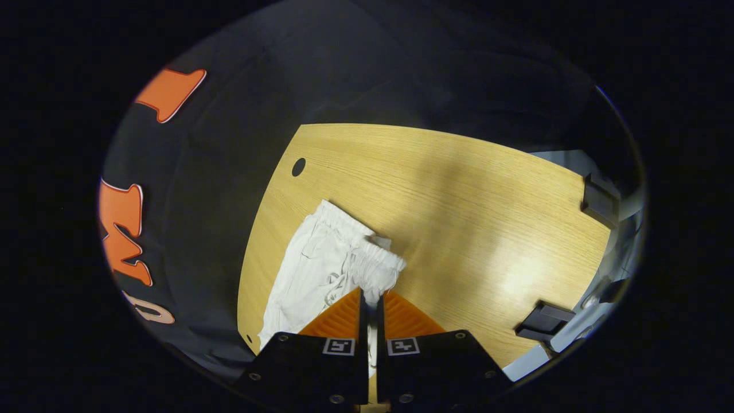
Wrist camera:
What is the true 3D distance from the wooden table at (x=470, y=195) to the spot at (x=418, y=146)?
5 in

Camera-to-spot at (x=311, y=78) range?
16 in

Which of these is closer to the viewer: the wooden table at (x=470, y=195) or the spot at (x=446, y=80)?
the wooden table at (x=470, y=195)

what depth is the spot at (x=282, y=258) at
15 in

Check whether the distance from the camera to the spot at (x=418, y=146) is below 20 in.
yes

How far is the spot at (x=282, y=258) located from the spot at (x=483, y=215)?
16 in

Quick check: how far is the spot at (x=460, y=218) from the spot at (x=311, y=78)?
23 in

